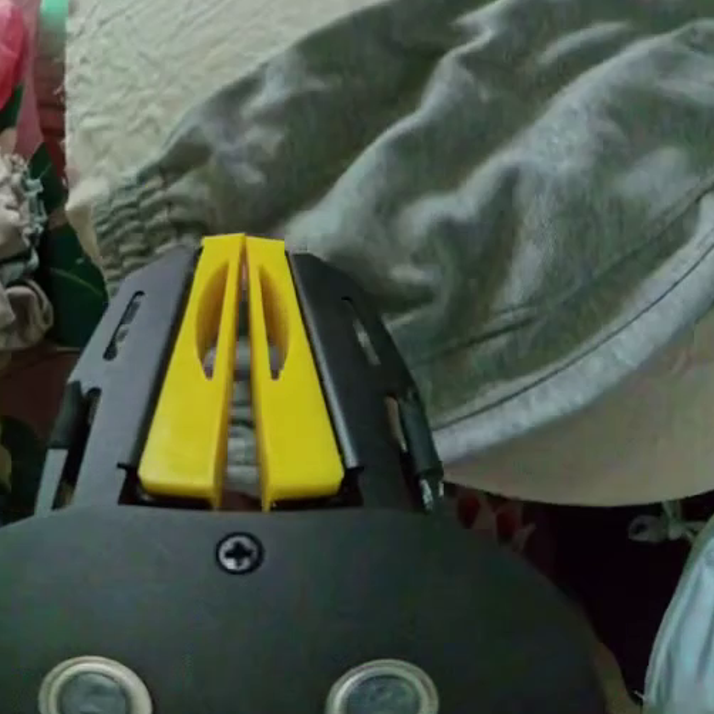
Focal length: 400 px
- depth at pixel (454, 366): 200mm
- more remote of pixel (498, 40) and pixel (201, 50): pixel (201, 50)
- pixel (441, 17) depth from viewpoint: 182mm
